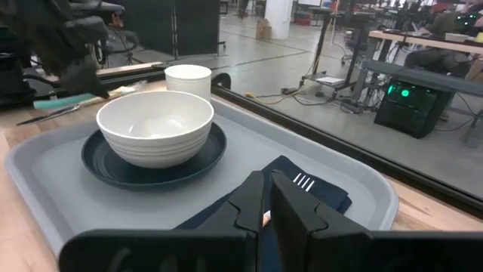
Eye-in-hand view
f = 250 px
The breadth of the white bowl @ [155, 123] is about 124 millimetres.
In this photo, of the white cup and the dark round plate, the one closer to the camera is the dark round plate.
